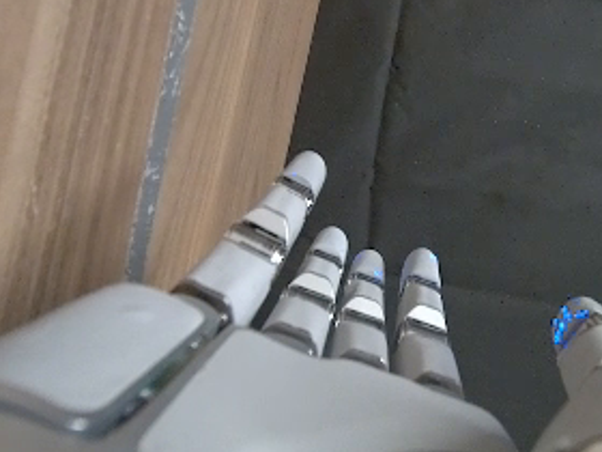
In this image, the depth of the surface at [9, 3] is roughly 6.0 inches.
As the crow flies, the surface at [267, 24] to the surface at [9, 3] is 9.1 inches.
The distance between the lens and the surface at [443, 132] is 18.6 inches.
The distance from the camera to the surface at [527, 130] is 18.0 inches.
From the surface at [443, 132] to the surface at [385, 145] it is 2.4 inches.
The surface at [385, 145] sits 19.0 inches from the camera.
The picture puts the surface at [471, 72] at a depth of 18.3 inches.
